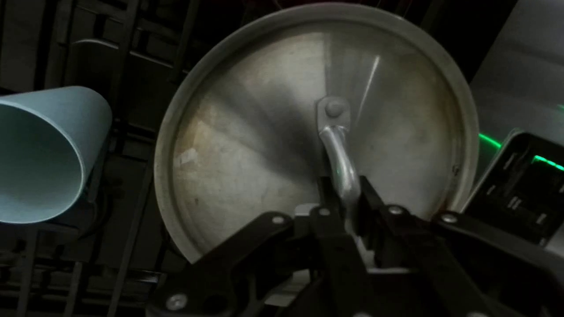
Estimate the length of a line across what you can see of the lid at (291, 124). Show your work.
Physical size ≈ 18.3 cm
Opposite edges: (156, 150), (469, 92)
Apparent size = √((469 - 156)² + (150 - 92)²) = 318 px
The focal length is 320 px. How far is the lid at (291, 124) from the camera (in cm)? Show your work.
Depth = focal length · physical size / apparent size = 320 · 18.3 / 318 = 18.4 cm
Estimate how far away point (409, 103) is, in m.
0.194
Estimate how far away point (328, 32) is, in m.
0.178
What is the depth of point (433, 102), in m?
0.195
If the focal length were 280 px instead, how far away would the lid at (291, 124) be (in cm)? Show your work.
Depth = focal length · physical size / apparent size = 280 · 18.3 / 318 = 16.1 cm
